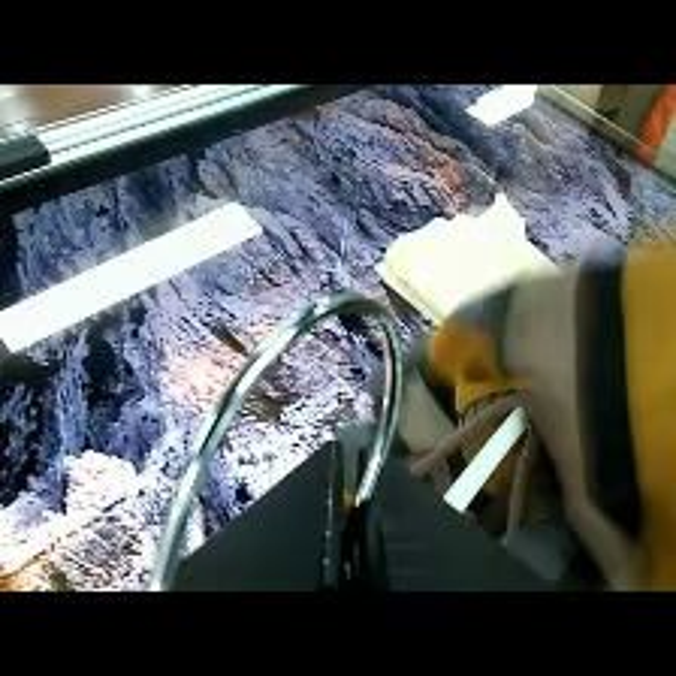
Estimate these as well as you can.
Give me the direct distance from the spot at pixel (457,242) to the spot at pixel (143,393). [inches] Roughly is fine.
About 14 in

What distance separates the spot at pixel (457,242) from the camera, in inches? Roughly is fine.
About 30 in

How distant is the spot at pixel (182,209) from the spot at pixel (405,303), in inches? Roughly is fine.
About 10 in

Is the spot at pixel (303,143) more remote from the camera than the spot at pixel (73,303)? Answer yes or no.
Yes

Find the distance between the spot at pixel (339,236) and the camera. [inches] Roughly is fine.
About 31 in

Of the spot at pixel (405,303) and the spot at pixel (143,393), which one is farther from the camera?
The spot at pixel (405,303)

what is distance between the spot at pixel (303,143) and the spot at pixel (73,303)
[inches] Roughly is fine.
About 14 in

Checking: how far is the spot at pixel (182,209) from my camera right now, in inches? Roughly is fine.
About 31 in

